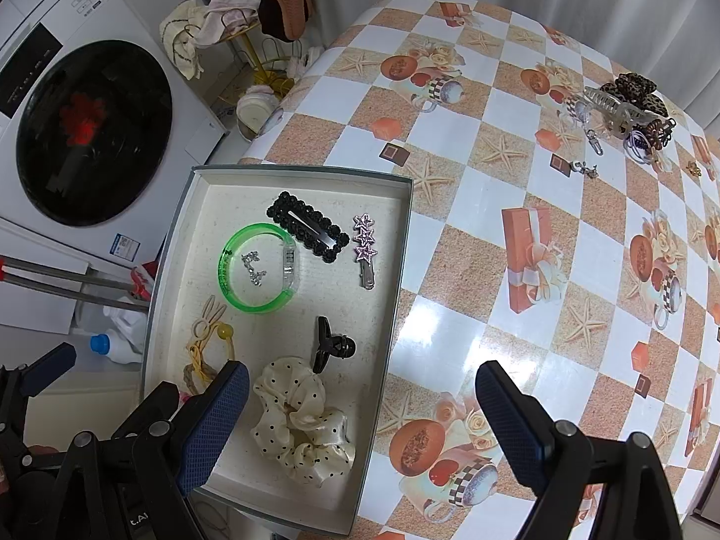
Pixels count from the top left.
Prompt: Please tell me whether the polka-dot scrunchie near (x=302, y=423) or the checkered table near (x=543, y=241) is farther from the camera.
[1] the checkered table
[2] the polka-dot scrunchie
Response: [1]

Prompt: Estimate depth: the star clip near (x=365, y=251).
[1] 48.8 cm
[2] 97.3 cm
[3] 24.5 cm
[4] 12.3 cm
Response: [3]

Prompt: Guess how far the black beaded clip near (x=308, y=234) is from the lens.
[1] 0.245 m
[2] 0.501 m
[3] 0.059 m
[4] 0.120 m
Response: [1]

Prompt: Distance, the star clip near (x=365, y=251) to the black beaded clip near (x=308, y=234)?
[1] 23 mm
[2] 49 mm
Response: [2]

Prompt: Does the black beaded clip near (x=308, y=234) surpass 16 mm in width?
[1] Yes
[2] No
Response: [1]

